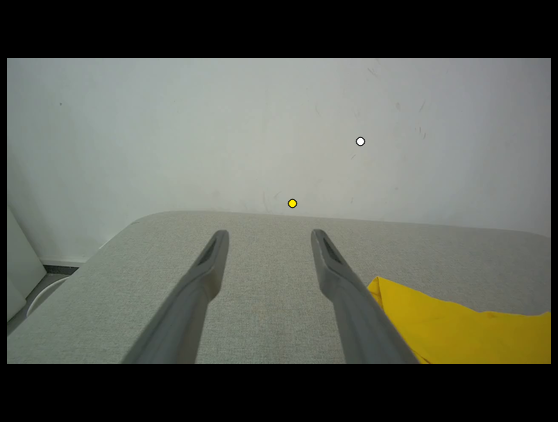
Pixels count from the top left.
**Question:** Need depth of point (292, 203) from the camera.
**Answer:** 25.3in

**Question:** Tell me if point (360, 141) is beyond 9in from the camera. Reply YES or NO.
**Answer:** YES

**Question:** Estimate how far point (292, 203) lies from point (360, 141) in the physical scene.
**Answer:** 10.0in

